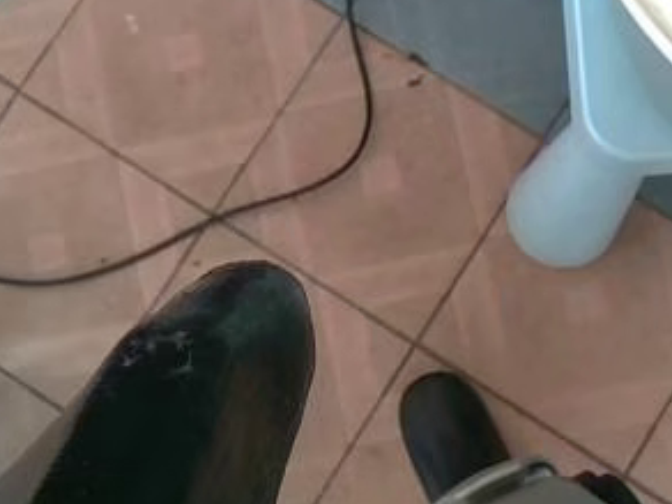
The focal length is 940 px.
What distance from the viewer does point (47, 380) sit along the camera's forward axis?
0.784m

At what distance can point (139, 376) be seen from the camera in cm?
7.2

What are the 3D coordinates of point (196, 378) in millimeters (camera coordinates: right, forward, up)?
(-10, 72, -9)

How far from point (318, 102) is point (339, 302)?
0.164 m

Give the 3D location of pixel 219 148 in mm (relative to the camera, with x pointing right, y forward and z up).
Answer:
(-92, 781, 84)

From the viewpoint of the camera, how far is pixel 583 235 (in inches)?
25.70

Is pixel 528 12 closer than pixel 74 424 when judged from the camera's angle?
No

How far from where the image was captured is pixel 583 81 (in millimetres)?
458

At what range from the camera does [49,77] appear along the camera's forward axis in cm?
81.0

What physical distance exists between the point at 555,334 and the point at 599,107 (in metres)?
0.309

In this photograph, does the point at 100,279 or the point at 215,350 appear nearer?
the point at 215,350

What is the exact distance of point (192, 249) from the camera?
2.552 ft

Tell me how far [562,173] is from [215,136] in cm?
32.8

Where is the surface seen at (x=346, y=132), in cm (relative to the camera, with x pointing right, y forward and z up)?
(1.0, 76.6, 9.7)

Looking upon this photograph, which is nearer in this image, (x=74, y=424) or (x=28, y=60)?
(x=74, y=424)

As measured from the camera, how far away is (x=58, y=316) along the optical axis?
0.789 metres

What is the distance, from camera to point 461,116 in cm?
75.3

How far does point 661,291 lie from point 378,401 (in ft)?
0.793

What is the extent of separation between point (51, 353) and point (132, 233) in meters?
0.114

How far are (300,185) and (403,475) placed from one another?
0.806ft

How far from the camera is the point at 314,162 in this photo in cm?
76.8
